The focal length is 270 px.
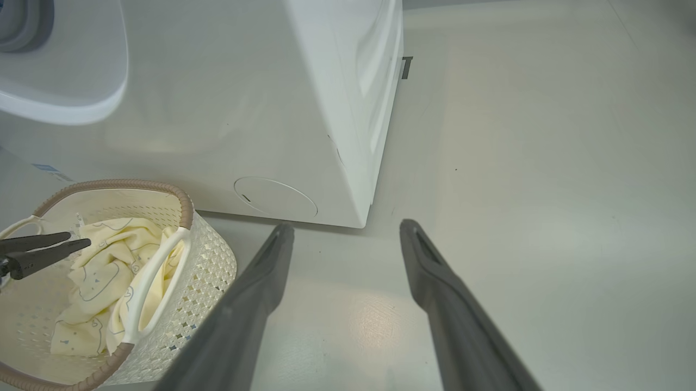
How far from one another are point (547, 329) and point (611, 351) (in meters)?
0.058

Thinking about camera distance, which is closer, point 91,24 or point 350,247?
point 91,24

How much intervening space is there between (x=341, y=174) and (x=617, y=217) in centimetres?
34.4

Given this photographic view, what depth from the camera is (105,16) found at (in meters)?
0.180

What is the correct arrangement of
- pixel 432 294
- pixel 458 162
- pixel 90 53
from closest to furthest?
pixel 432 294, pixel 90 53, pixel 458 162

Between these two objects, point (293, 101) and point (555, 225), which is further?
point (555, 225)

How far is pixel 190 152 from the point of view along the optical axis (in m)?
0.280

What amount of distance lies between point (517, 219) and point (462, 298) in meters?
0.327

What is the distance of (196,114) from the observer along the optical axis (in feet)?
0.734

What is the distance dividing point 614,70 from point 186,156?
67.6cm

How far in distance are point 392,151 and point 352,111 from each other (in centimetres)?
21.8

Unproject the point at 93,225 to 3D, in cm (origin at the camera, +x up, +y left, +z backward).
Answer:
(-4.6, 36.1, -37.7)

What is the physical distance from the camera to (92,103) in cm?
27.4

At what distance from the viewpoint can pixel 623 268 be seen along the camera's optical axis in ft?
0.942

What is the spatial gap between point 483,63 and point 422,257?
570mm

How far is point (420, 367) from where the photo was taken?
0.280m

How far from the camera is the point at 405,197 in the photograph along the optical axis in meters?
0.396

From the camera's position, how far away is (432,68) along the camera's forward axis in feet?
1.799

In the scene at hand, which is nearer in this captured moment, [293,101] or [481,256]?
[293,101]

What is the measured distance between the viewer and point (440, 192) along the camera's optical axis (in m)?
0.388

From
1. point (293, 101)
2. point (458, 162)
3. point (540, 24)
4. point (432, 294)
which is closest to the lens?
point (432, 294)

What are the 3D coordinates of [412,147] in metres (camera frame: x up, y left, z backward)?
(0.076, -0.108, -0.445)

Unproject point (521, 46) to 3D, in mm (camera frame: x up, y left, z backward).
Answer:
(291, -348, -527)
